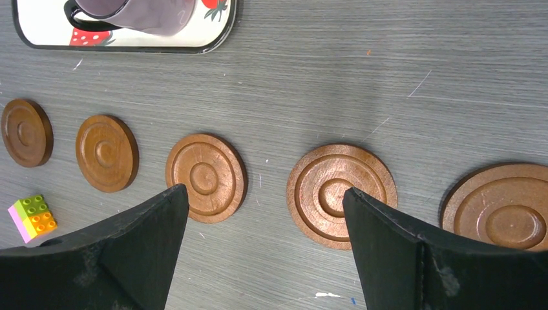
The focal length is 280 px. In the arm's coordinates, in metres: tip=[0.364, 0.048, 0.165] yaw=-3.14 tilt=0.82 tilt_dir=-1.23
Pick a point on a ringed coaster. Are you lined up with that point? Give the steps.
Ringed coaster: at (107, 151)
Going straight down, the gripper lands at: (314, 161)
Gap right in the picture ≈ -0.291 m
Gap up in the picture ≈ 0.001 m
Picture right, in the arm's axes = (cos(yaw), sin(yaw)) = (cos(-3.14), sin(-3.14)) = (-1.000, -0.002)
Picture up, in the arm's axes = (-sin(yaw), cos(yaw)) = (0.002, -1.000)
Move = gap right × picture right + gap up × picture up = -0.291 × (-1.000, -0.002) + 0.001 × (0.002, -1.000) = (0.291, 0.000) m
New position = tip + move = (0.364, 0.048) + (0.291, 0.000) = (0.655, 0.048) m
Distance to move = √(0.291² + 0.000²) = 0.291 m
Lined up (within 0.02 m)? 0.291 ≥ 0.02, so no
